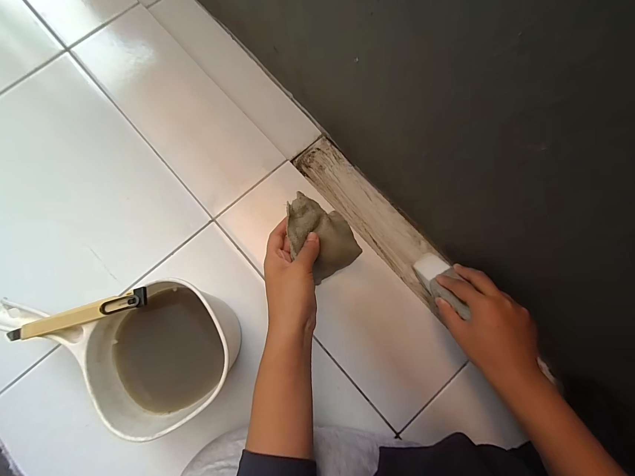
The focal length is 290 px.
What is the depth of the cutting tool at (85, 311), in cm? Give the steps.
Edge pixels: (7, 338), (147, 295)
Physical size across the line of sight: about 15.4 cm
Size in the image = sqrt((147 - 7)^2 + (338 - 295)^2) = 146 px
Depth = focal length * physical size / size in the image = 290 * 15.4 / 146 = 30.6 cm
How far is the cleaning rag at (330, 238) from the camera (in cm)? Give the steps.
Edge pixels: (288, 202), (345, 268)
Physical size across the line of sight: about 10.3 cm
Size in the image = sqrt((345 - 288)^2 + (268 - 202)^2) = 87 px
Depth = focal length * physical size / size in the image = 290 * 10.3 / 87 = 34.3 cm
